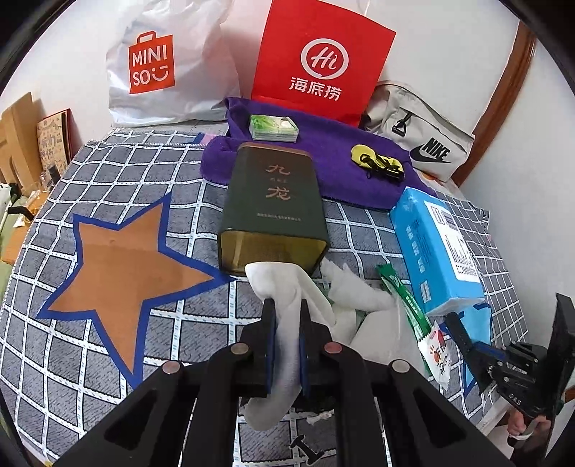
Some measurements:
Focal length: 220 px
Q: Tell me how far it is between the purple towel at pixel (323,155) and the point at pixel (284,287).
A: 286 millimeters
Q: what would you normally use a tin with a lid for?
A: it's normally used for storing things like food or small items.
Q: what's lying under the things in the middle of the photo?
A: it's a white cloth with a dark dashed pattern and big star shapes on it.
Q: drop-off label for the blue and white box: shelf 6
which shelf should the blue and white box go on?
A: shelf 6
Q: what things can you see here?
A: a dark tin, purple cloth, blue and white box, bags, crumpled white material, patterned cloth
